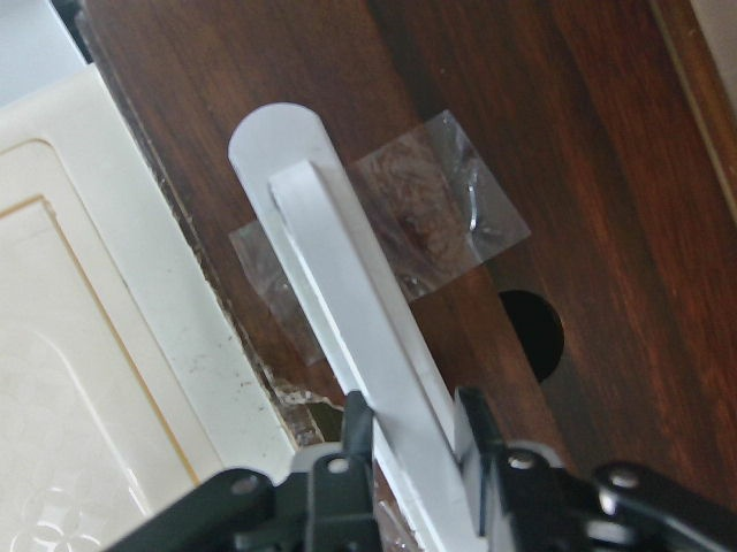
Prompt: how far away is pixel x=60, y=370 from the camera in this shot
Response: 20.7 cm

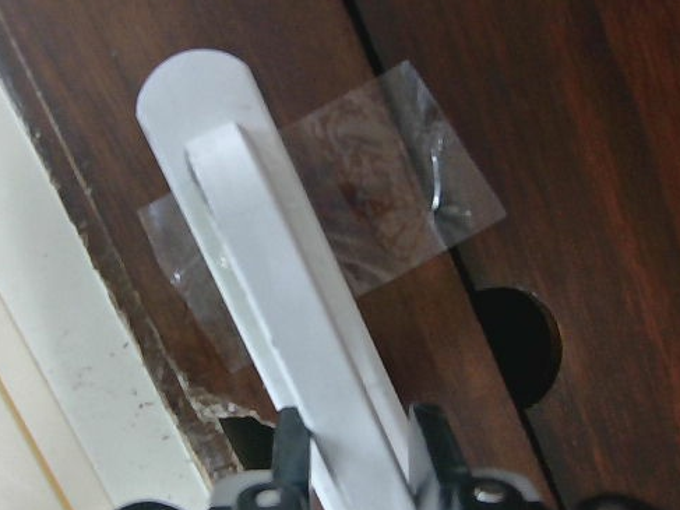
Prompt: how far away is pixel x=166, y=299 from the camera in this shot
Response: 18.2 cm

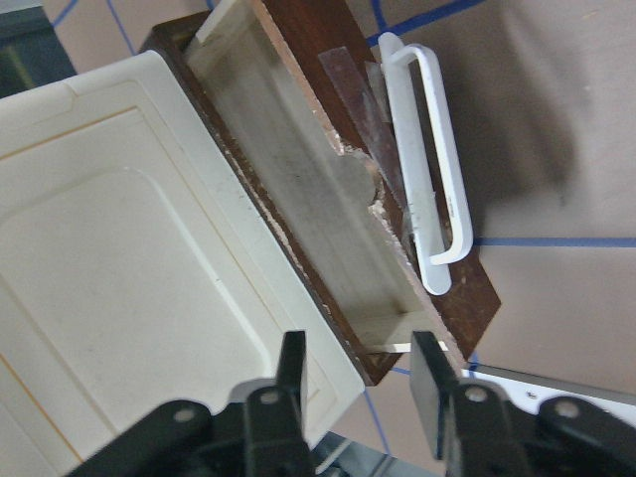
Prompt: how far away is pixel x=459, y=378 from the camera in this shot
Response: 12.3 cm

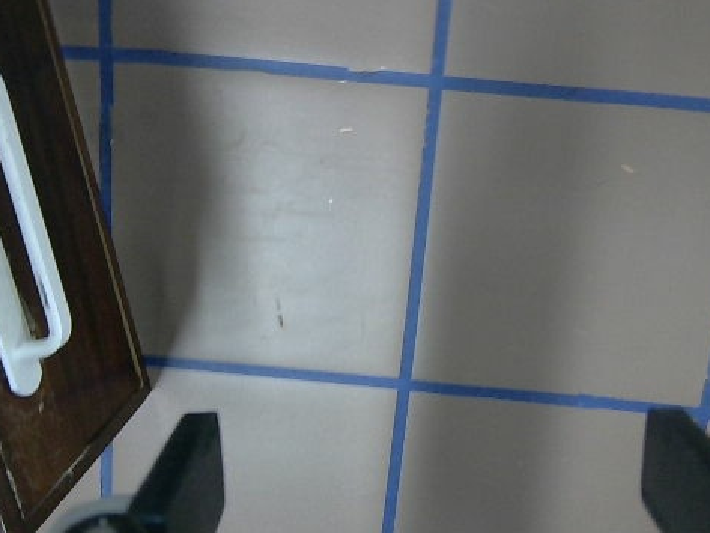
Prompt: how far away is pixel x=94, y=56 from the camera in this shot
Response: 50.3 cm

